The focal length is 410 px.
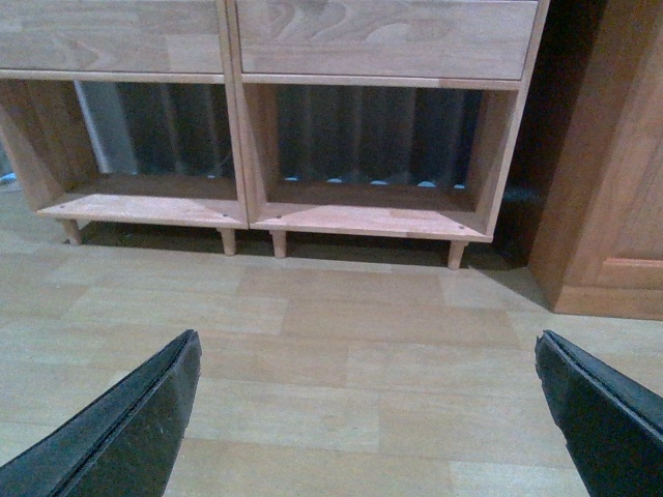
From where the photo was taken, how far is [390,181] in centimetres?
131.5

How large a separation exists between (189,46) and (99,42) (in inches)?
7.77

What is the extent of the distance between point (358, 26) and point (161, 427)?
33.92 inches

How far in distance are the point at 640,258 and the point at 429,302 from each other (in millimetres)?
444

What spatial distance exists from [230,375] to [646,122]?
2.889ft

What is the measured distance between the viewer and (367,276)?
3.435 ft

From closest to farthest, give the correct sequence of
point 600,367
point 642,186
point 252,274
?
1. point 600,367
2. point 642,186
3. point 252,274

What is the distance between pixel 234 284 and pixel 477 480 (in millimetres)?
671

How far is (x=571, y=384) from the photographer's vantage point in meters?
0.09

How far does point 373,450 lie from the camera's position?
65.1 centimetres

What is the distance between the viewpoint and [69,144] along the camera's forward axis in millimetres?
1175

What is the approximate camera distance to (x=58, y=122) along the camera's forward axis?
3.700ft

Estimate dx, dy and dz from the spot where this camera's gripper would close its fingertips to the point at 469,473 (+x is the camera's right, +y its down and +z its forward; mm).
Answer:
(201, 311, 519)

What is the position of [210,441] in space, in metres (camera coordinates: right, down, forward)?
(-0.197, 0.307, 0.667)

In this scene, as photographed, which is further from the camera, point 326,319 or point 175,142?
point 175,142

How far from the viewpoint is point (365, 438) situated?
2.200 feet

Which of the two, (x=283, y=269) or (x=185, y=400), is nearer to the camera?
(x=185, y=400)

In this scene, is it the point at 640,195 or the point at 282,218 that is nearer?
the point at 640,195

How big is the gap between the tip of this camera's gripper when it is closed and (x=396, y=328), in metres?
0.81

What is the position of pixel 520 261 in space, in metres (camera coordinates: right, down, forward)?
(0.506, 0.021, 1.102)

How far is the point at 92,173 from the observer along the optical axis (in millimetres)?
1283

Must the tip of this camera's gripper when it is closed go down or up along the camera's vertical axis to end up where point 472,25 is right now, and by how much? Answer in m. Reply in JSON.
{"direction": "up", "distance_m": 0.452}

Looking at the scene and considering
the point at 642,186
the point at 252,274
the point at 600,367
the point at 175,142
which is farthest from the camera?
the point at 175,142

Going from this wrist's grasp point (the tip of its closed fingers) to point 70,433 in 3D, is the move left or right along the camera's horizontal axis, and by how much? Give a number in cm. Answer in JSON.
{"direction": "left", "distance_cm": 5.1}

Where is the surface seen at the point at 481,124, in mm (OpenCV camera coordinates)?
(375, -324, 1032)

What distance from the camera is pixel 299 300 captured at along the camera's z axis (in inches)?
38.14

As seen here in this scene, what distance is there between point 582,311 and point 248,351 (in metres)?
0.75
